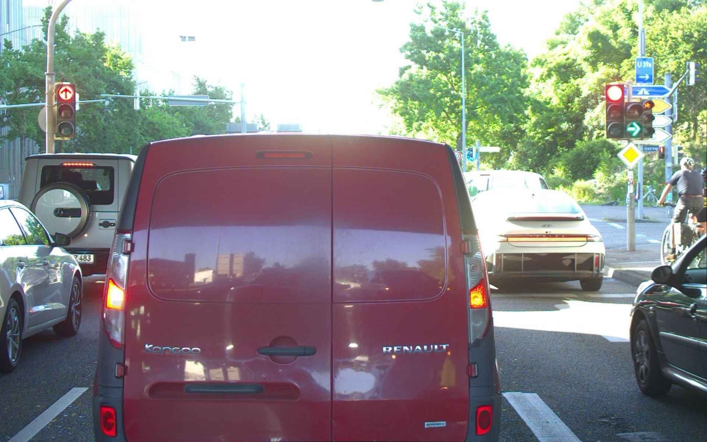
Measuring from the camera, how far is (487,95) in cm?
7201

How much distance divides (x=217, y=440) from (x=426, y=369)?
0.89 metres

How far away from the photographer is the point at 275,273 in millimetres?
5075

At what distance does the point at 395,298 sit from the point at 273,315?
19.7 inches

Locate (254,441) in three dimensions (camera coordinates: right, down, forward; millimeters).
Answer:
(-385, 894, 5063)

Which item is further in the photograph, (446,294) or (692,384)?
(692,384)

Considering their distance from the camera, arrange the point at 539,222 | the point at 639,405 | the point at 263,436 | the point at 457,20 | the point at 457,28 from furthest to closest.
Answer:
the point at 457,20
the point at 457,28
the point at 539,222
the point at 639,405
the point at 263,436

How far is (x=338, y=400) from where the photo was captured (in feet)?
16.6

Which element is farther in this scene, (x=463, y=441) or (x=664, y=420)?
(x=664, y=420)

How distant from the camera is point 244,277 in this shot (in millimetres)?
5062

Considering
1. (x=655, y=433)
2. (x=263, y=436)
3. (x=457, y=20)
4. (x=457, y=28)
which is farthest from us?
(x=457, y=20)

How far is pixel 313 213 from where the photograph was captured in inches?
201

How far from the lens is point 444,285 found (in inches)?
201

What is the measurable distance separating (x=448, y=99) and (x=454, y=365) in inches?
2724

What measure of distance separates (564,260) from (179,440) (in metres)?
12.9

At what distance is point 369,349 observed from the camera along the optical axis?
5.09 m

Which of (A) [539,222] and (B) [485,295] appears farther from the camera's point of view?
(A) [539,222]

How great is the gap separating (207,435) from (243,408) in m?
0.18

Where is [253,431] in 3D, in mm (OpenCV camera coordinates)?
(-390, 856, 5054)

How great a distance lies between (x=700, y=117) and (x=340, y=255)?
67.7m

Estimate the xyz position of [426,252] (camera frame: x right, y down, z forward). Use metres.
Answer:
(0.31, 0.14, 5.13)

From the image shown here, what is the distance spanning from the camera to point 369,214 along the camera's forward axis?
5.13 metres

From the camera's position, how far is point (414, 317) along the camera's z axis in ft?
16.7
